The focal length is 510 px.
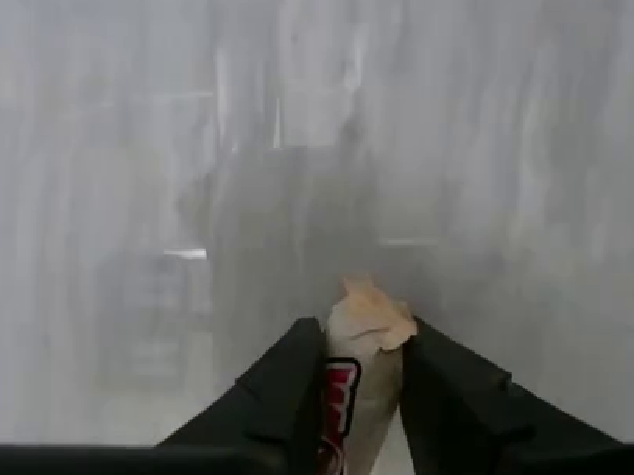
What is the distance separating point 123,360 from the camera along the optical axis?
0.11 meters

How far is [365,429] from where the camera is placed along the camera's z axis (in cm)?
9.3

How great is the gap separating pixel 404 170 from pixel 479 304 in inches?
1.36

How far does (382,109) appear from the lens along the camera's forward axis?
11.0cm

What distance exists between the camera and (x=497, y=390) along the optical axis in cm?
7.0

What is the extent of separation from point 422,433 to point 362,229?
0.148 feet

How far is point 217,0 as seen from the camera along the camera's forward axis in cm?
10.8

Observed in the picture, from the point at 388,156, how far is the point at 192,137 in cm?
4.3

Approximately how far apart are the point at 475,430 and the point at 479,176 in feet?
0.21

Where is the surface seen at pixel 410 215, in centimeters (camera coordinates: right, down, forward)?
(2.1, -0.5, 11.2)

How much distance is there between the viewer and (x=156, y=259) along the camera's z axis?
0.11 m

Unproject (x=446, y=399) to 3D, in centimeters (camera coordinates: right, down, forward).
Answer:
(1.9, 2.4, 7.4)

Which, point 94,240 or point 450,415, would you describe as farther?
point 94,240

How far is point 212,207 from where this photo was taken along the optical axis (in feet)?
0.36

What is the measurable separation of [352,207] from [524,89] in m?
0.04

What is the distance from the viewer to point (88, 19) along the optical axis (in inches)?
4.26

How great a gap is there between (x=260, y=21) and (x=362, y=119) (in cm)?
3.0

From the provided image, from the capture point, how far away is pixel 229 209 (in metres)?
0.11

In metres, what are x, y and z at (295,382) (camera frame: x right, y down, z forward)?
(-0.003, 0.021, 0.073)

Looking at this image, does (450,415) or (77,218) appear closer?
(450,415)
